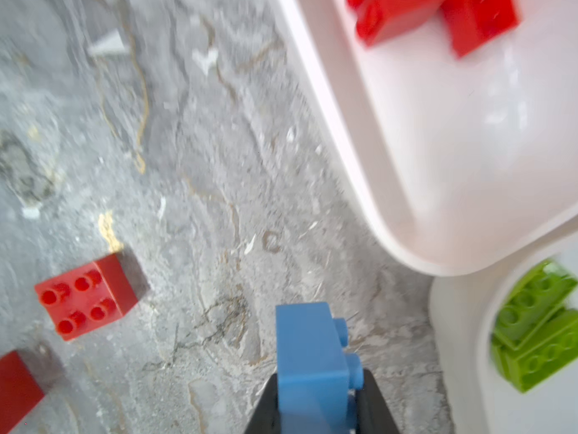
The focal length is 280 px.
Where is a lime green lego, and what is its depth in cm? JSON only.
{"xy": [538, 296], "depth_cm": 19.2}
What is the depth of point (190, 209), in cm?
16.7
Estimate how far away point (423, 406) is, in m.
0.220
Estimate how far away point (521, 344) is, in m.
0.195
